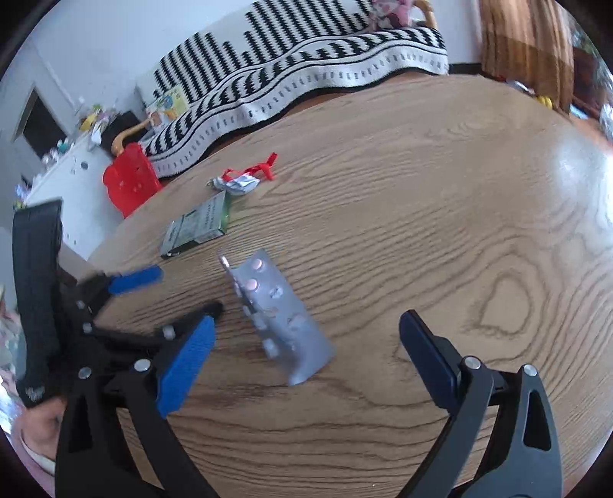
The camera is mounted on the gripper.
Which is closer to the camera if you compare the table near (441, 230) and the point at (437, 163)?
the table near (441, 230)
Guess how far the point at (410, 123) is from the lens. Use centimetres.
22.5cm
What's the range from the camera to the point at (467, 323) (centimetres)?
10.5cm
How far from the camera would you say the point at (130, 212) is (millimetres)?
886mm
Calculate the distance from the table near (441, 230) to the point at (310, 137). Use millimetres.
209mm
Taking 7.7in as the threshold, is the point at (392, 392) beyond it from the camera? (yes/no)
no
